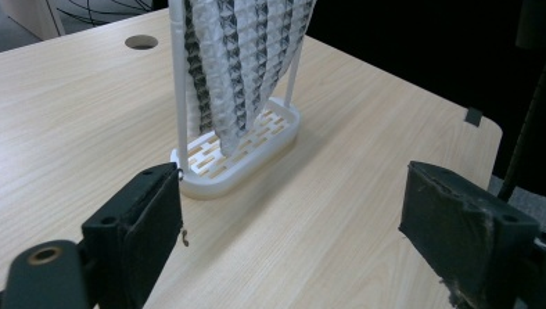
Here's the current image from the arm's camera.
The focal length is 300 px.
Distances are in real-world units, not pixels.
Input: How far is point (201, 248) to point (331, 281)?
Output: 11.1 cm
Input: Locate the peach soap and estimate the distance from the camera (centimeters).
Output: Not in the image
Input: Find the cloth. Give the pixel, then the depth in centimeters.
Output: (241, 53), 20.3 cm
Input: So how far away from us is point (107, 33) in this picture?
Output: 47.1 cm
